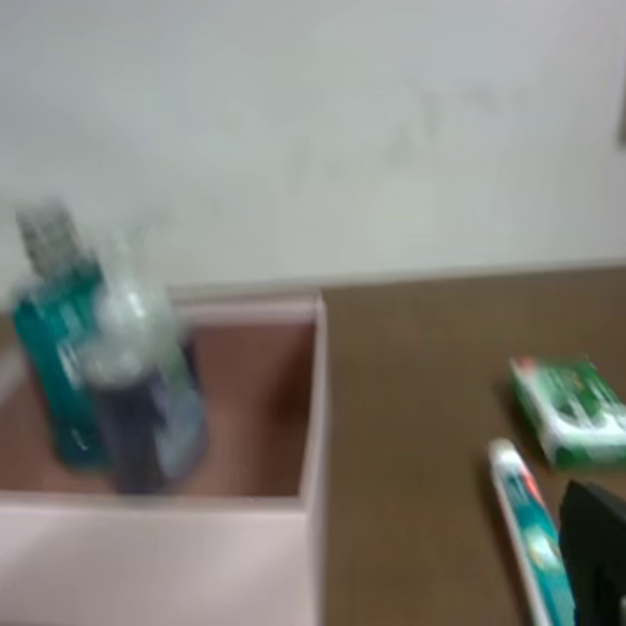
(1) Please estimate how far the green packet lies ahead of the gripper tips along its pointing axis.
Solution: Roughly 8.0 in
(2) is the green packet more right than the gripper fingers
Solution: Yes
